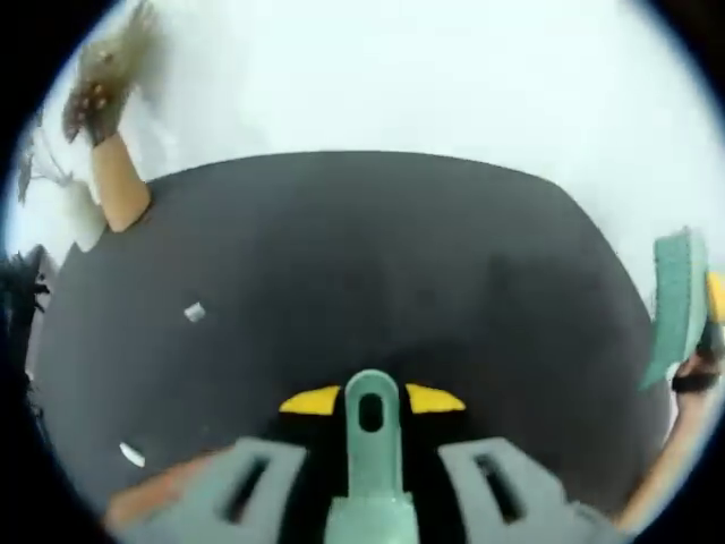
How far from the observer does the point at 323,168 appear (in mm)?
307

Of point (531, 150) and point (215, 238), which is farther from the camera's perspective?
point (531, 150)

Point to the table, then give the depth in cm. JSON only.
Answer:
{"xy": [363, 261], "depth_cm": 20.9}

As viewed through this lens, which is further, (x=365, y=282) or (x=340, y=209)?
(x=340, y=209)

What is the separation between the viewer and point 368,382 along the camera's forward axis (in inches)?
4.39

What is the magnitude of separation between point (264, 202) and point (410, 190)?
182mm

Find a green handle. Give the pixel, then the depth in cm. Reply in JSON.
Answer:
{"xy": [373, 453], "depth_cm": 9.0}

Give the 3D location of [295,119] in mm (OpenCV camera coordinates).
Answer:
(-123, -242, 299)

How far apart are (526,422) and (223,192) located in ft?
1.342

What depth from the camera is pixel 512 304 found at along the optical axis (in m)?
0.199

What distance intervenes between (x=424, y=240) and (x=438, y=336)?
0.102 m

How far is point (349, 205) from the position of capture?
25.6 cm

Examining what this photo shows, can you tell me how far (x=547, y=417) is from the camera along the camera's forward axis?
132 millimetres

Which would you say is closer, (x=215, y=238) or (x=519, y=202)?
(x=215, y=238)

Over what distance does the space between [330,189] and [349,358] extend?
0.663 ft

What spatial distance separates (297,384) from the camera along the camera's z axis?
0.139m

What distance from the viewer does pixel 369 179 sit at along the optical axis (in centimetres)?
29.7

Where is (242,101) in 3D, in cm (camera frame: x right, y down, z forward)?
(-19.9, -26.3, 24.8)

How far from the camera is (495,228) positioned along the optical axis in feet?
0.880
